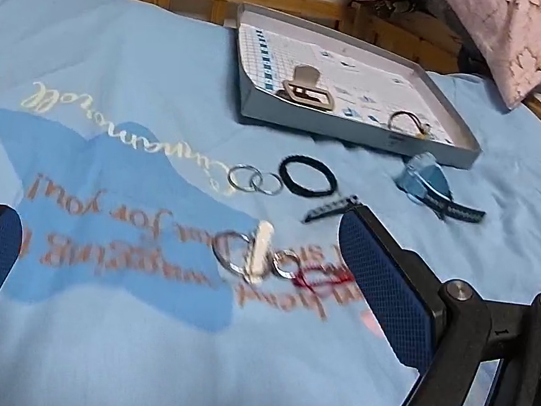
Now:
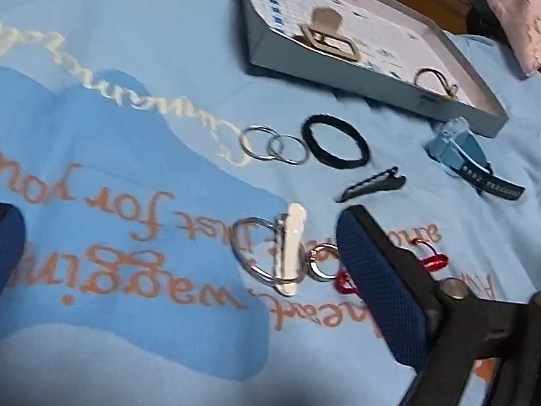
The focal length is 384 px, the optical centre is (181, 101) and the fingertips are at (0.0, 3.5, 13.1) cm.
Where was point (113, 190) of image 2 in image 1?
[129, 207]
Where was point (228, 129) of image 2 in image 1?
[218, 167]
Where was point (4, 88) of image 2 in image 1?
[51, 135]
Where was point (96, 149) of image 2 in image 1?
[117, 179]
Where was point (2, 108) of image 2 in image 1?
[51, 150]
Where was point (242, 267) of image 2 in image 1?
[219, 263]
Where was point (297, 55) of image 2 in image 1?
[278, 108]
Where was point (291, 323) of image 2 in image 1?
[252, 303]
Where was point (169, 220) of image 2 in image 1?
[168, 229]
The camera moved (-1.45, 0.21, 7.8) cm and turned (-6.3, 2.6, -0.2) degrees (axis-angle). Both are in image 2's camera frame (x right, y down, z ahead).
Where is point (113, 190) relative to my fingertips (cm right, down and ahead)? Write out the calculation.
Match in image 1: (129, 207)
Lens distortion: too large to triangulate
Estimated depth ≈ 17.0 cm
Right of the camera ≈ -3.1 cm
Down from the camera ≈ 4.1 cm
From the fingertips = (right, down, depth) − fingertips = (-3.1, 4.1, 17.0) − (0.0, 3.5, 13.1) = (-3.1, 0.6, 3.9) cm
Between the fingers? no
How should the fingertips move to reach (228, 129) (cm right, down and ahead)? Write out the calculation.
Match in image 1: (218, 167)
Lens distortion: small
Without the rotation = (218, 167) rotated by (6.3, -2.6, 0.2) degrees = (200, 124)
Disparity in x = 200 − 228 = -28 px
Pixels from centre = 200 − 181 = 19 px
Depth = (focal length × move right − pixels from centre × move ahead) ÷ disparity = (384 × (-1.45) − 19 × 7.8) ÷ (-28) = (-556.8 − 148.2) ÷ (-28) = -705 ÷ (-28) = 25.2 cm
Right of the camera = (x − centre x) × depth ÷ focal length = (228 − 181) × 25.2 ÷ 384 = 3.1 cm
Down from the camera = (y − centre y) × depth ÷ focal length = (129 − 101) × 25.2 ÷ 384 = 1.8 cm
From the fingertips = (right, down, depth) − fingertips = (3.1, 1.8, 25.2) − (0.0, 3.5, 13.1) = (3.1, -1.7, 12.1) cm
Between the fingers? no
